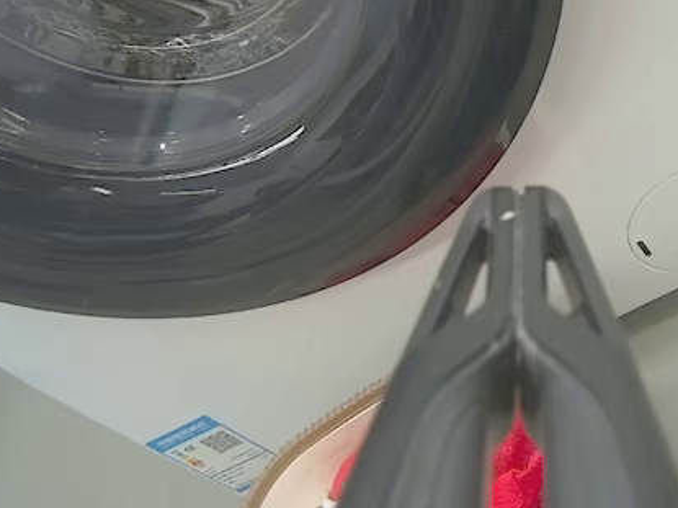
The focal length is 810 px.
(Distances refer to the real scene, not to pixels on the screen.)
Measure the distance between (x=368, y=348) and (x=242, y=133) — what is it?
0.676ft

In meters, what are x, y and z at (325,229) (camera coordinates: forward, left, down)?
(0.526, 0.007, -0.016)

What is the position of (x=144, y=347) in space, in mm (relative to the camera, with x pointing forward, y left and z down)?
(656, 137, 67)

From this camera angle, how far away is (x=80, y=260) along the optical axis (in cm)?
57.0

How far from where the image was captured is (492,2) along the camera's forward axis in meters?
0.424

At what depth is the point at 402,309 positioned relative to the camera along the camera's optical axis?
61.4 cm

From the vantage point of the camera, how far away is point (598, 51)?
46.6 cm

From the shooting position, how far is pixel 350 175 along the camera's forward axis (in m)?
0.506

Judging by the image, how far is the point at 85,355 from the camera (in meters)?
0.666

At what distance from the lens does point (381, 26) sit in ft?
1.522

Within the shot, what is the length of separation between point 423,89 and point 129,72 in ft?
0.621

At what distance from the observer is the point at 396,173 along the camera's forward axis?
0.496 meters

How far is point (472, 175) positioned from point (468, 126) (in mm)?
35

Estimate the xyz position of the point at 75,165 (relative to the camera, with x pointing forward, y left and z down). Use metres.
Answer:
(0.553, 0.158, -0.056)

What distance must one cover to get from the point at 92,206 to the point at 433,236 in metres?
0.214

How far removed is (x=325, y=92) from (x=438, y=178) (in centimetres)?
8.5

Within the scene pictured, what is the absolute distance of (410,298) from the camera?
0.605 m

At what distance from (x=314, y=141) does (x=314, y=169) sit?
17 millimetres
